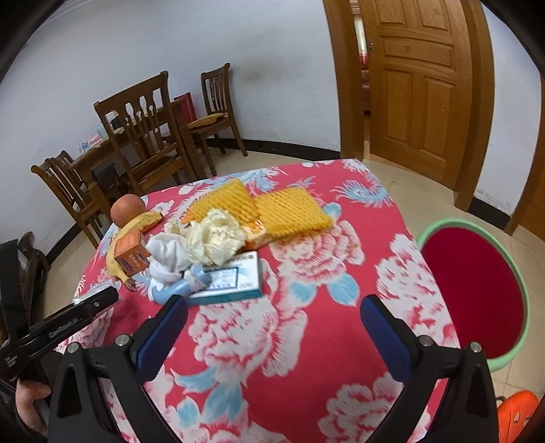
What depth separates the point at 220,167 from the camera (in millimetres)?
1810

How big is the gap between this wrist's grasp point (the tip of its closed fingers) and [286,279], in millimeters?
94

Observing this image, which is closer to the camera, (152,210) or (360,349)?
(360,349)

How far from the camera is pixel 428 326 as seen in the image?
5.83 inches

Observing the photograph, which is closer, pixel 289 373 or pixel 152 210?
pixel 289 373

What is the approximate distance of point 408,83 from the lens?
891 millimetres

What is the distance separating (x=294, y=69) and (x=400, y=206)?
114.5 cm

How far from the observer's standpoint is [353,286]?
201mm

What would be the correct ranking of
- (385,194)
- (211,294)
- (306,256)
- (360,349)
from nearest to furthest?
(360,349) → (211,294) → (306,256) → (385,194)

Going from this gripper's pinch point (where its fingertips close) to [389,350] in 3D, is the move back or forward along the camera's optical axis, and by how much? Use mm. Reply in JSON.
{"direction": "back", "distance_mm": 59}

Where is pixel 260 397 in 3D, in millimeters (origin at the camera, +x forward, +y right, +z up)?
(139, -11, -135)

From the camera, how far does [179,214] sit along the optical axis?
0.35m

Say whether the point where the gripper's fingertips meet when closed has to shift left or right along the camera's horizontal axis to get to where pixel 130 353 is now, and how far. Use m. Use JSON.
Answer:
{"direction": "left", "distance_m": 0.056}

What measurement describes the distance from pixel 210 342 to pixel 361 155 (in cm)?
164.4

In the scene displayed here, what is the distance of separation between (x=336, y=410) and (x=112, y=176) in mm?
1874

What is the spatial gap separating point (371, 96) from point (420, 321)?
1661 millimetres

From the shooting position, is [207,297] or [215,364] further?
[207,297]

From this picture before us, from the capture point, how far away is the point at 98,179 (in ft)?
4.68

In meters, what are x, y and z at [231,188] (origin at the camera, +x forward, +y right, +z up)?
(0.245, -0.051, 0.058)

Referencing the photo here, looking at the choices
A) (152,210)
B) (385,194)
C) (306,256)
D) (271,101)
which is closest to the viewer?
(306,256)

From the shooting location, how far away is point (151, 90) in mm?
710

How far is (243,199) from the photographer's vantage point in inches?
9.72

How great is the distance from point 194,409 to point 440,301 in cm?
26.5

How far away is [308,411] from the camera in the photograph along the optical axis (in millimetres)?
124

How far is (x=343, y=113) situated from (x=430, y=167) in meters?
0.75

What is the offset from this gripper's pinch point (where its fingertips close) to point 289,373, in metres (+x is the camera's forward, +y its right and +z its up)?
(0.022, 0.012, -0.080)

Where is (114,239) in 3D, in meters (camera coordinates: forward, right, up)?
(0.280, -0.268, -0.004)
